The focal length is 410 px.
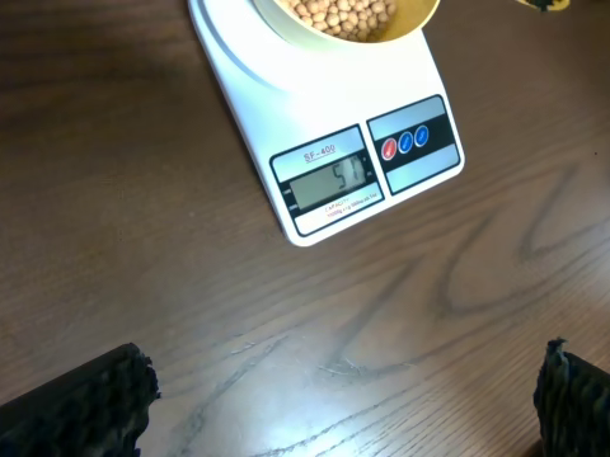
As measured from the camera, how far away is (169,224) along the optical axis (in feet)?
0.86

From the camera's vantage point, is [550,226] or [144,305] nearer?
[144,305]

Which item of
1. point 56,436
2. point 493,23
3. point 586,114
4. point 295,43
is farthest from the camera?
point 586,114

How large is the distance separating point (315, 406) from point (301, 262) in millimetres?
99

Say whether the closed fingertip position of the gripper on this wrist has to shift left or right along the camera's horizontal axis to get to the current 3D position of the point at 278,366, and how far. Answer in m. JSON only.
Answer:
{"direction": "left", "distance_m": 0.026}

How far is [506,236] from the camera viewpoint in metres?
0.33

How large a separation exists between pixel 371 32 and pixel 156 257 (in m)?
0.19

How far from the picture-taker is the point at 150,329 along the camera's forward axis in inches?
10.10

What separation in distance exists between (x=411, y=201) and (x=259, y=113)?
0.428ft

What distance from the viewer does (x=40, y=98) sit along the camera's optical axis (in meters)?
0.25

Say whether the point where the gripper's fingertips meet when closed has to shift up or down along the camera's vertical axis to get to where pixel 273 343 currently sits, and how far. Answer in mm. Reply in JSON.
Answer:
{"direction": "down", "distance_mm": 42}

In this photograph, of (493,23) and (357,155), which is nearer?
(357,155)

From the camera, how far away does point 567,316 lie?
349 millimetres

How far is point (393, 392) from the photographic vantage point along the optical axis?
0.977ft

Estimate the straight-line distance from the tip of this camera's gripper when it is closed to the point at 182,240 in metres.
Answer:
0.19

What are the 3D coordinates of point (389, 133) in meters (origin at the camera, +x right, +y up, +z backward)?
(0.059, 0.066, -0.284)

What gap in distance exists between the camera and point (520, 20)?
35.1cm

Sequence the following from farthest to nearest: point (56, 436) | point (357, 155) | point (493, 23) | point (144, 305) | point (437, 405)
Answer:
point (493, 23) > point (437, 405) > point (357, 155) > point (144, 305) > point (56, 436)

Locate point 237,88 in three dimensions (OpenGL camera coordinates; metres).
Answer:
(-0.040, 0.085, -0.255)

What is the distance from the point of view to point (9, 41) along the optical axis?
9.64 inches

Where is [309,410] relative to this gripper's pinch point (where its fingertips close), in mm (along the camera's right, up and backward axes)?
(-6, -90, -185)

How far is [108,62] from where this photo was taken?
0.845 ft

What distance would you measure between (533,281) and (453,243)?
9.0 cm

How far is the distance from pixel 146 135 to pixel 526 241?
30.6 cm

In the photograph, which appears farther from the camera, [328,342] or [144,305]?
[328,342]

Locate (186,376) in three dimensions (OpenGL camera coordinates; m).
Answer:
(-0.072, -0.090, -0.260)

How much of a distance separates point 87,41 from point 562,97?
0.38 meters
